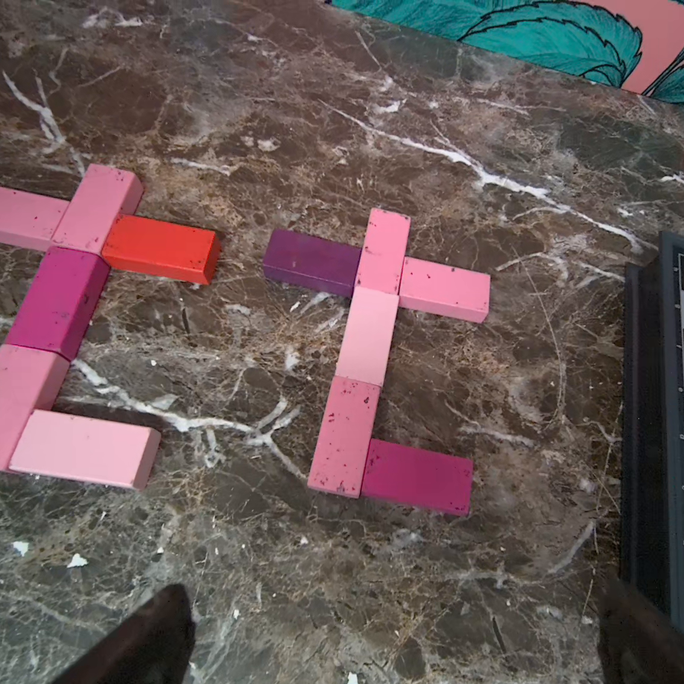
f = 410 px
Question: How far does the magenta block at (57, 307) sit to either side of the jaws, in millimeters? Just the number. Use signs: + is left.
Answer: 191

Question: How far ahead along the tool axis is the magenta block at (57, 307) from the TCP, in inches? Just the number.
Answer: 6.1

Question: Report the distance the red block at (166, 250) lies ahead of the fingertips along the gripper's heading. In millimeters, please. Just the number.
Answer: 192

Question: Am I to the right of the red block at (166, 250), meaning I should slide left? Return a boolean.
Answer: true

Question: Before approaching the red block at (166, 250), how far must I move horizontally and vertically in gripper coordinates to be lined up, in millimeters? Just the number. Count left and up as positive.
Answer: (142, 39)

